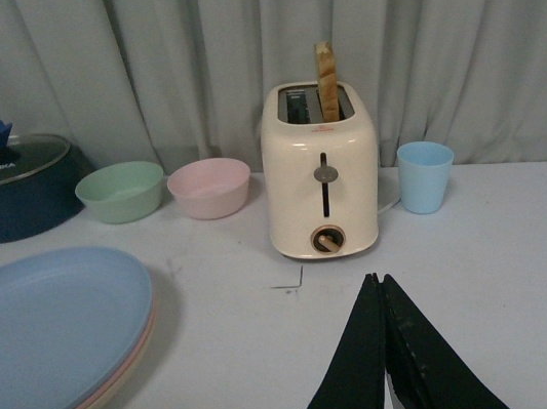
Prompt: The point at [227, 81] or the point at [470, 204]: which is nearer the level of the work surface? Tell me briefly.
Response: It's the point at [470, 204].

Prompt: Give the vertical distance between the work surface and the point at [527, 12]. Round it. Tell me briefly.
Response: Its height is 25cm.

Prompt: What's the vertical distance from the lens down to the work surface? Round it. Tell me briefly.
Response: It's 33cm up.

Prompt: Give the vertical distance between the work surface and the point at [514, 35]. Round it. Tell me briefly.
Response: It's 22cm up.

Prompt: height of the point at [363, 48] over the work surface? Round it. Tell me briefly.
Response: Its height is 21cm.

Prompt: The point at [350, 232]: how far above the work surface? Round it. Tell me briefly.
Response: Its height is 5cm.

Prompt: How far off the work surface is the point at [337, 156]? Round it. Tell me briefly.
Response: It's 14cm up.

